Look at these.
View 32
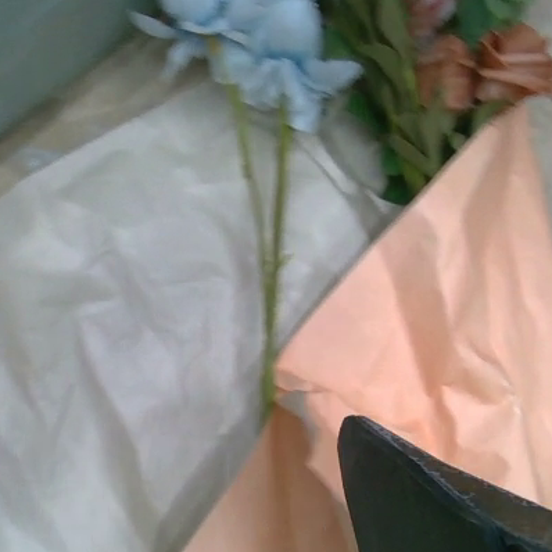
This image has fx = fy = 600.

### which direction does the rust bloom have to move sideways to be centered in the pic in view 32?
left

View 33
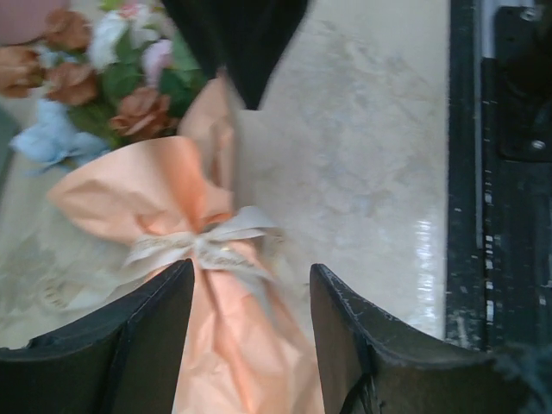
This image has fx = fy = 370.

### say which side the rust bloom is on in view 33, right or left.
left

